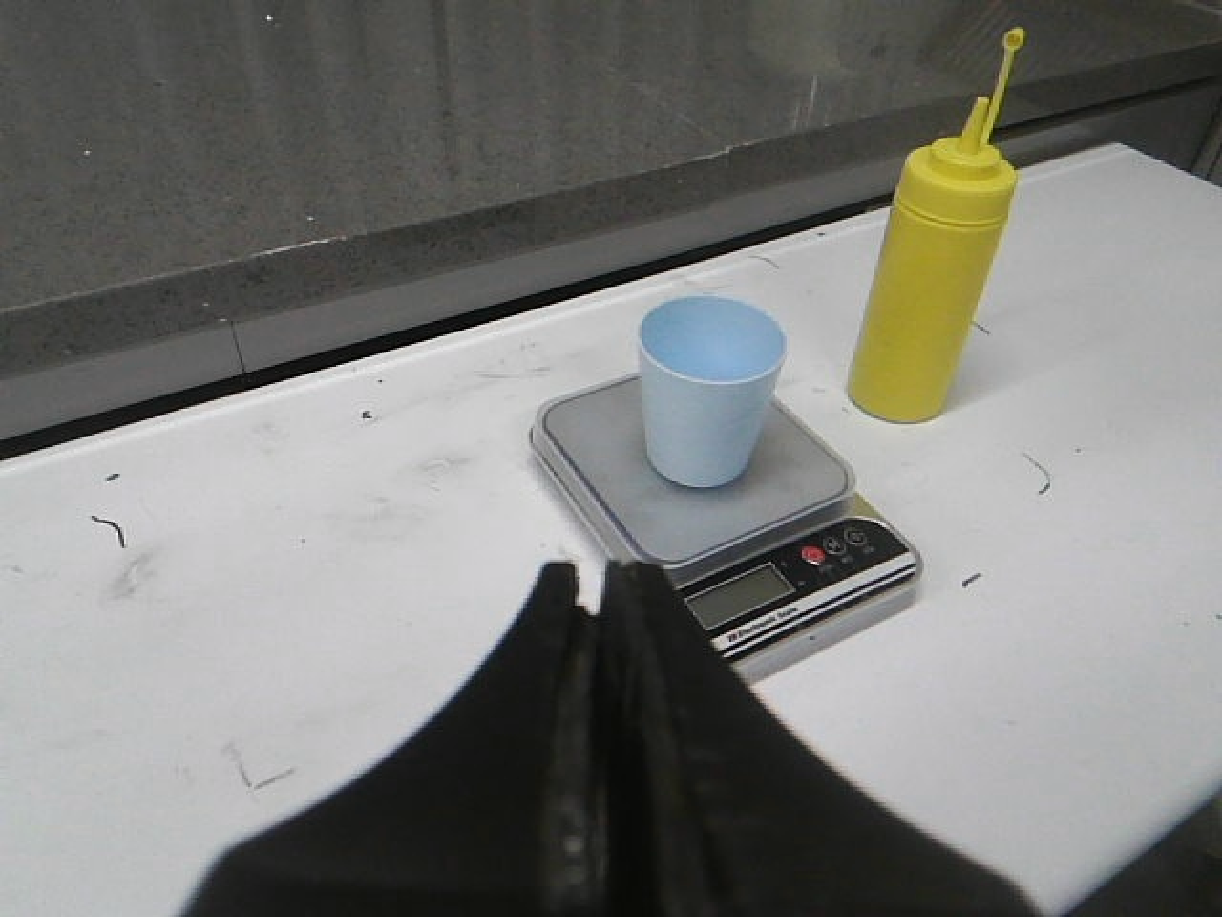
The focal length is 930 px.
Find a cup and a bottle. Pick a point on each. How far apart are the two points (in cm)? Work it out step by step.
Cup: pixel (711, 348), depth ≈ 50.7 cm
Bottle: pixel (957, 182), depth ≈ 50.9 cm
Difference across the image ≈ 16.0 cm
Depth difference = 50.9 - 50.7 = 0.2 cm
Straight-line distance = √(difference across the image² + depth difference²) = √(16.0² + 0.2²) = 16.0 cm
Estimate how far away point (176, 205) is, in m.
0.61
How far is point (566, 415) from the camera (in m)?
0.55
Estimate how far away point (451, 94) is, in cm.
77.0
